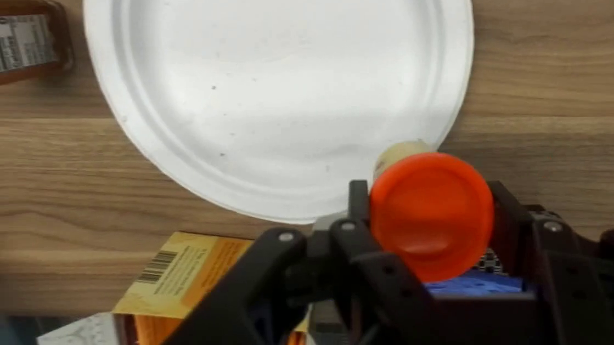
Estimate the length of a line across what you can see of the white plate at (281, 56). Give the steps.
Actual size ≈ 21.4 cm
Opposite edges: (100, 86), (466, 86)
Apparent size = 466 − 100 = 366 px
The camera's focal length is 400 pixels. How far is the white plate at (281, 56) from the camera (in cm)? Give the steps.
Distance = focal length × actual size / apparent size = 400 × 21.4 / 366 = 23.4 cm
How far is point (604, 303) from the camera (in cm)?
8.6
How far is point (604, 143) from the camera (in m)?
0.259
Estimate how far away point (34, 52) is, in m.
0.225
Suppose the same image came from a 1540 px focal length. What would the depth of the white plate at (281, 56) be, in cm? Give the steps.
Distance = focal length × actual size / apparent size = 1540 × 21.4 / 366 = 90.0 cm
